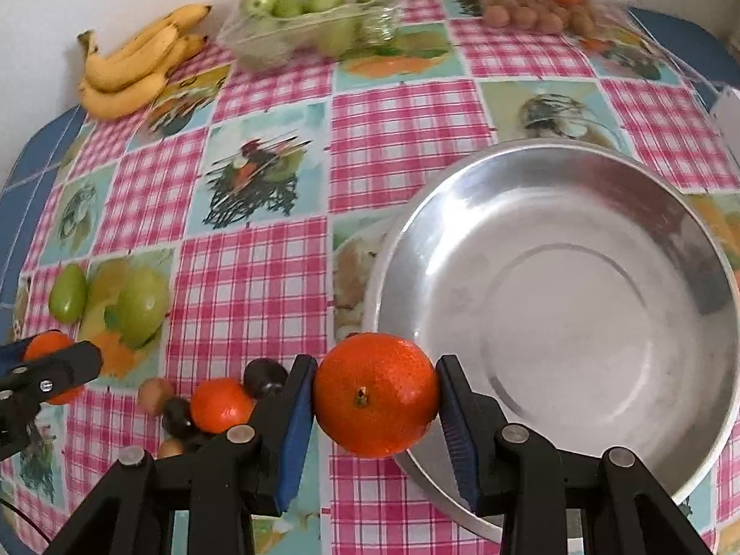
### Does the width of the tangerine @ [375, 385] exceed 0.09 m? Answer yes or no.
No

### What's the range from the camera to the tangerine @ [375, 385], in metres? No need to be exact.
Somewhere near 0.10 m.

